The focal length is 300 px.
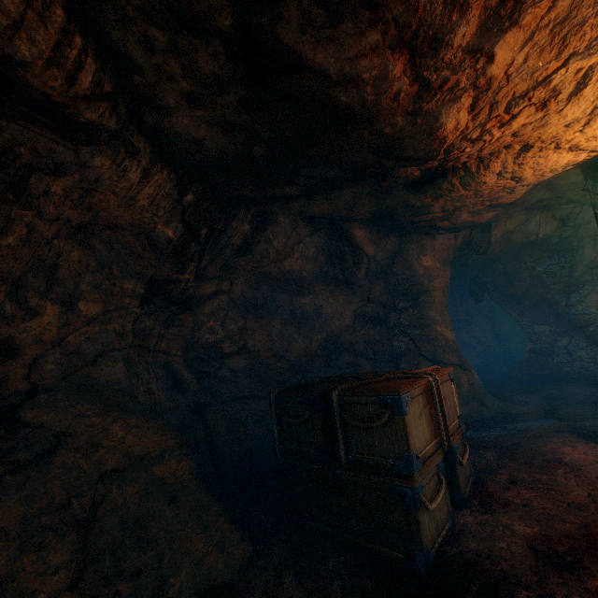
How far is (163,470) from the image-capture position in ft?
12.0

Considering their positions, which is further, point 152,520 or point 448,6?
point 152,520

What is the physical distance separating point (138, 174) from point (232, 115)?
4.52ft

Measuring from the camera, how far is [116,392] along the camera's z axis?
15.0 feet

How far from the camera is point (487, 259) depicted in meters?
11.6

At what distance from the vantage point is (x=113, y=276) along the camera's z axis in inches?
182

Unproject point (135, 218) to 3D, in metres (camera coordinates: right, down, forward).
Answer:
(-2.30, -1.14, 4.22)

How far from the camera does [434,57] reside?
2.67 meters

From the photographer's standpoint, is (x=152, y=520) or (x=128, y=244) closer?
(x=152, y=520)

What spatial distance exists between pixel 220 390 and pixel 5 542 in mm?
4290

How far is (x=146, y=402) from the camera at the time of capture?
4.93 m

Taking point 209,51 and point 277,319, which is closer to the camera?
point 209,51

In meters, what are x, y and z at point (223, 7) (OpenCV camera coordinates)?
(-0.62, -2.41, 2.46)

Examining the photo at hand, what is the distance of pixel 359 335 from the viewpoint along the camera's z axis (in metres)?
8.68

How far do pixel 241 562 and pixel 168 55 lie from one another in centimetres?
520

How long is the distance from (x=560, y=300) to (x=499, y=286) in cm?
204

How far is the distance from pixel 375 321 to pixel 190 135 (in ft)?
22.4

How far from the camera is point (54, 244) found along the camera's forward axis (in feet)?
11.9

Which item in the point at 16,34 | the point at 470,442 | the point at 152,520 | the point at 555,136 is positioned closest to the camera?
the point at 16,34

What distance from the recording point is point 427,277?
820cm

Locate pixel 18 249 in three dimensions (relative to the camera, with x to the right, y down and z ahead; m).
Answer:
(-2.90, -0.52, 3.09)

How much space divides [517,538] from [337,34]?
17.0ft

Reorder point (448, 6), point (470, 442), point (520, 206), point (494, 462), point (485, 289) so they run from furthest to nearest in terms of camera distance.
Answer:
point (485, 289), point (520, 206), point (470, 442), point (494, 462), point (448, 6)
